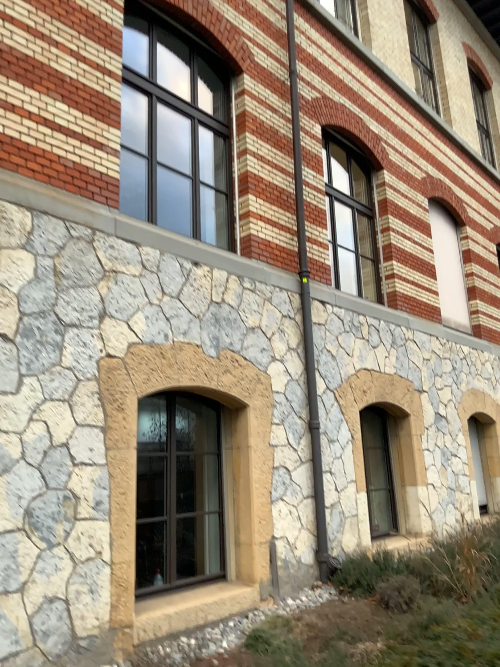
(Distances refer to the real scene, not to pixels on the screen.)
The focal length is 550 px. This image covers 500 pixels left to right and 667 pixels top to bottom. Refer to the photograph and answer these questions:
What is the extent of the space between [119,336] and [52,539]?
1.59 m

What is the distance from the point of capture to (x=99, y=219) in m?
4.57

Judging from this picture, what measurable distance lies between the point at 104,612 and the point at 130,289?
248cm

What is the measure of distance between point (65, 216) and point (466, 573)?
4239mm

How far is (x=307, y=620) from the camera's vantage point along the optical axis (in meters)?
4.33

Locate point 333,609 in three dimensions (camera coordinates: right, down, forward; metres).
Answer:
(0.70, 2.36, 4.59)

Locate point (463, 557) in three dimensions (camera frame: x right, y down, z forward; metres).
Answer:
(1.72, 1.85, 4.41)

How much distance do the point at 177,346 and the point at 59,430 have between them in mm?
1346

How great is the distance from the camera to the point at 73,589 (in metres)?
3.78

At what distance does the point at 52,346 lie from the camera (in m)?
4.02

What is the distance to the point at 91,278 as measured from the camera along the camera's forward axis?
4402 mm

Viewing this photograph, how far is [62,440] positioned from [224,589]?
213cm

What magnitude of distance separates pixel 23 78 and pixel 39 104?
0.70 feet

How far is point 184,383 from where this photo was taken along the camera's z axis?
190 inches

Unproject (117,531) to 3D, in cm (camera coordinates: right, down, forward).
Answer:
(-98, 153, 410)

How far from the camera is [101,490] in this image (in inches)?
161

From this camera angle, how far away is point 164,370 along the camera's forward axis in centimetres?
475

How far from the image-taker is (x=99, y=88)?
4.98m
